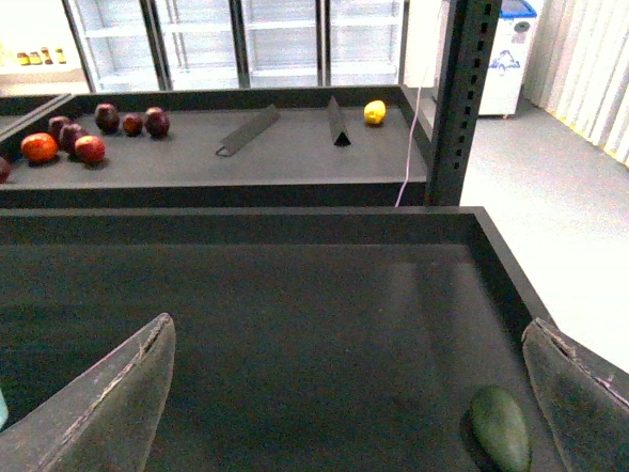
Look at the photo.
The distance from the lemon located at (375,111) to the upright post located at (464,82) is 70cm.
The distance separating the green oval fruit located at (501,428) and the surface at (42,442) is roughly 49cm.
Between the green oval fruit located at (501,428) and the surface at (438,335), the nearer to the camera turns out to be the green oval fruit located at (501,428).
